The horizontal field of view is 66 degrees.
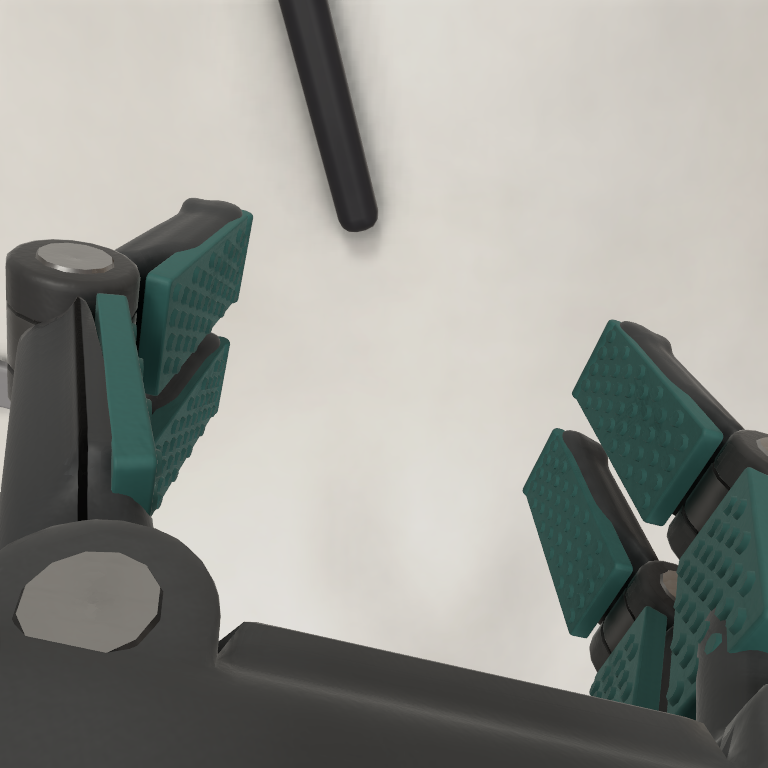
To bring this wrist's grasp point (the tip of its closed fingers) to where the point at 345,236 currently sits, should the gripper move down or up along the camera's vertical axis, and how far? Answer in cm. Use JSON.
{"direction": "up", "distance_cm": 6.9}

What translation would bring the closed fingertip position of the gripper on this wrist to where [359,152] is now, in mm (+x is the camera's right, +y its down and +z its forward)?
(-14, -96, 114)

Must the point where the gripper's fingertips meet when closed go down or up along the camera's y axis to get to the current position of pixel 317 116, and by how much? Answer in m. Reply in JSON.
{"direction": "up", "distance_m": 0.107}

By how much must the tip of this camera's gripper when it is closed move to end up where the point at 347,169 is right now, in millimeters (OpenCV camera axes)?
(-19, -89, 114)

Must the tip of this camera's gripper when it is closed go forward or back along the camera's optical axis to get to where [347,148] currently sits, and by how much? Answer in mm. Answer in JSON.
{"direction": "forward", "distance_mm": 111}

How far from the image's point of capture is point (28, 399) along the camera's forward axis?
0.202 ft

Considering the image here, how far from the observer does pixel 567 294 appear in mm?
283

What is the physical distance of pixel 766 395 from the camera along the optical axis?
0.305 m

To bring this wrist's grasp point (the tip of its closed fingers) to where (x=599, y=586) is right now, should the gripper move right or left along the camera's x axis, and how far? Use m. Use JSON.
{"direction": "right", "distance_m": 0.036}

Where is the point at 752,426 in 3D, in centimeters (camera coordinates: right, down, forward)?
(19.5, 2.2, 31.4)

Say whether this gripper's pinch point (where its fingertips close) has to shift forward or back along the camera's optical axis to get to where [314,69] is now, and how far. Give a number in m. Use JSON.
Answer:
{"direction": "forward", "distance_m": 0.098}

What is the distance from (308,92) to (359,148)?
0.028 meters

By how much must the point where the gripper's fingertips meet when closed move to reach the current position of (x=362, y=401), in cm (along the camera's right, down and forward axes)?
(-1.5, 0.8, 18.4)

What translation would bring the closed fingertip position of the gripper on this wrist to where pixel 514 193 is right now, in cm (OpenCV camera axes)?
(5.3, -8.5, 13.2)

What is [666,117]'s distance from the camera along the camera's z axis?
0.806ft

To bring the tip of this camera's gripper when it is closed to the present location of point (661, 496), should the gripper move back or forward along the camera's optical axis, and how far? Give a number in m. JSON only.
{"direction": "back", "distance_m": 0.030}

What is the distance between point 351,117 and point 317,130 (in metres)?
0.015

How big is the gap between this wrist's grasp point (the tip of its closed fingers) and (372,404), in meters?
0.185

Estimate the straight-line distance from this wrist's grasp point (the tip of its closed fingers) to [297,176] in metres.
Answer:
0.166

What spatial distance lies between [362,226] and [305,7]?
0.082 m
